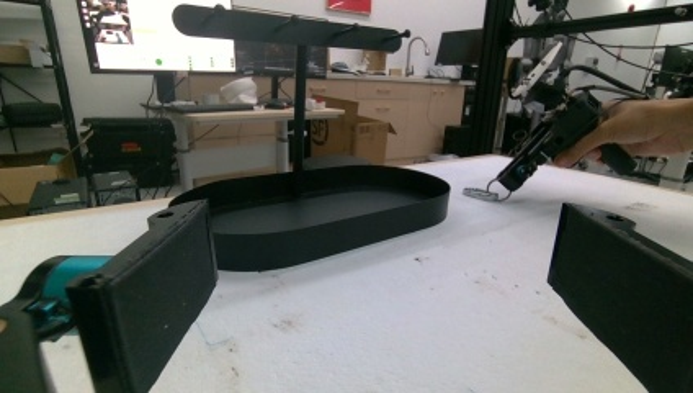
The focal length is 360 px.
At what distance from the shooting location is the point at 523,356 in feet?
0.63

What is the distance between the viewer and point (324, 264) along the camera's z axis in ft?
0.92

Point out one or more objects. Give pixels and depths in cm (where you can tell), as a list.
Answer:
- black oval tray (327,213)
- upright stand (299,90): 38.0 cm

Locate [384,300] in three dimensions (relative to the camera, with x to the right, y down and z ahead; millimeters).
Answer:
(25, 69, 237)

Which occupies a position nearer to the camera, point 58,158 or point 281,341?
point 281,341

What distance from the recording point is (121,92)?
253.2 centimetres

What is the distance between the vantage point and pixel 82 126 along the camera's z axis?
2453mm

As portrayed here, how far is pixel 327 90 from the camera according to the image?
273.0 centimetres

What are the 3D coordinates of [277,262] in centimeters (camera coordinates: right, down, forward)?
(-5.3, 5.0, 26.8)

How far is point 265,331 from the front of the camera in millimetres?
203

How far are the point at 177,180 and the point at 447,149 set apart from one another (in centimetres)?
233.8

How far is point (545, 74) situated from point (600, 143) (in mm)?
105

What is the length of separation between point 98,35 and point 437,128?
277.1cm

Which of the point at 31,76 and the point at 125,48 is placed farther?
the point at 31,76

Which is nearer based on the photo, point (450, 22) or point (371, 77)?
point (371, 77)

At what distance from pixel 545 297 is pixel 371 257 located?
0.421ft

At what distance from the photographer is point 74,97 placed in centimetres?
240.6

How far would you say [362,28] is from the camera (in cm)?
38.8
